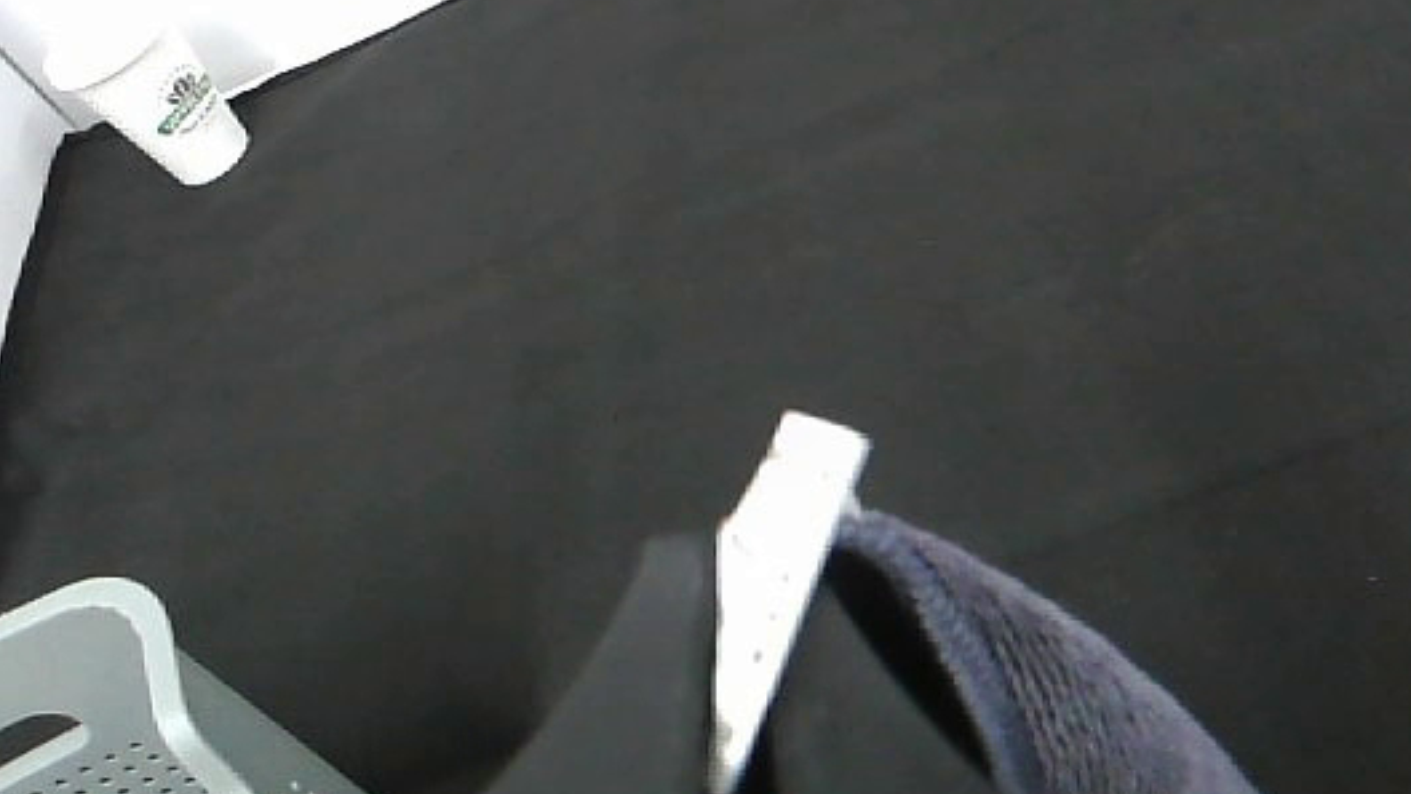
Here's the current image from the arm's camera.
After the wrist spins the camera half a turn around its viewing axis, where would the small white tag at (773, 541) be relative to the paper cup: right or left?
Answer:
left
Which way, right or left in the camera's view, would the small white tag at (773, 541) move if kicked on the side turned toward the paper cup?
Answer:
right
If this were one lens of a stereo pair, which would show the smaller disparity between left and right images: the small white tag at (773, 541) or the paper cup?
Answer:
the paper cup
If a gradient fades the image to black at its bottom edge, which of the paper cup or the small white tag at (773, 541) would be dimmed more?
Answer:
the small white tag
